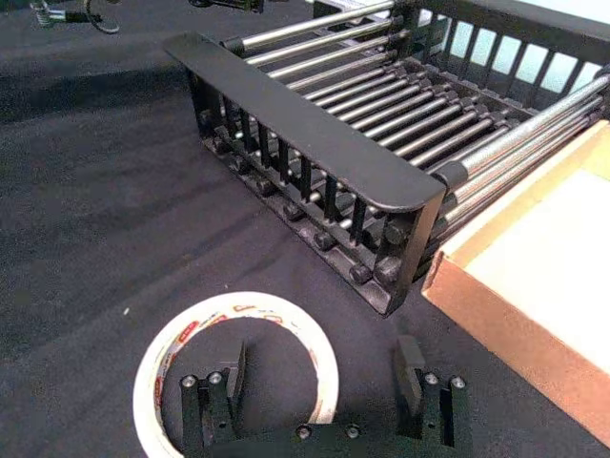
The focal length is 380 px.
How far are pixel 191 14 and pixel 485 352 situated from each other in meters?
0.61

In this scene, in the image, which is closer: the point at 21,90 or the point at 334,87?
the point at 334,87

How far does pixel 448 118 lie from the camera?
13.23 inches

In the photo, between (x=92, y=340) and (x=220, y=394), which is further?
(x=92, y=340)

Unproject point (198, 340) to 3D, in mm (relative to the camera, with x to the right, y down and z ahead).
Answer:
(-57, 55, 195)

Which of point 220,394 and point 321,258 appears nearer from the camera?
point 220,394

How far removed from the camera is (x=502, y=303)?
0.554 feet

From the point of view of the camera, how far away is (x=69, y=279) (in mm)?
221

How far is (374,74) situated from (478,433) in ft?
1.10

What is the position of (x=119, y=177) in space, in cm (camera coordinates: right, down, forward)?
(-14.5, -4.4, 28.8)

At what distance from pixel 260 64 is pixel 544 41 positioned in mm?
222

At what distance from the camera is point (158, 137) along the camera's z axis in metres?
0.33

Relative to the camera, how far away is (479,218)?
0.20 metres

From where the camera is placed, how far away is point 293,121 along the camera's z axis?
17.6 cm

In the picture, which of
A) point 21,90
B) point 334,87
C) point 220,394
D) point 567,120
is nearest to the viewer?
point 220,394

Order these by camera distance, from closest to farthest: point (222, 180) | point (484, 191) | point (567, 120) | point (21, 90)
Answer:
1. point (484, 191)
2. point (567, 120)
3. point (222, 180)
4. point (21, 90)

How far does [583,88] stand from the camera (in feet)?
0.74

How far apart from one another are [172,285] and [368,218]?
4.99 inches

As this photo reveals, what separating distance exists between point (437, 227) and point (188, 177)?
0.19 meters

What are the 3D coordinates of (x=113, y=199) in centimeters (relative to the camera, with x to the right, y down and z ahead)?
(-14.0, -2.5, 27.1)

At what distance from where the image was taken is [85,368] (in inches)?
7.24

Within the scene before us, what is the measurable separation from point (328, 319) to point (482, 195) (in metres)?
0.11

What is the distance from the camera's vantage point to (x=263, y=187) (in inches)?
10.23
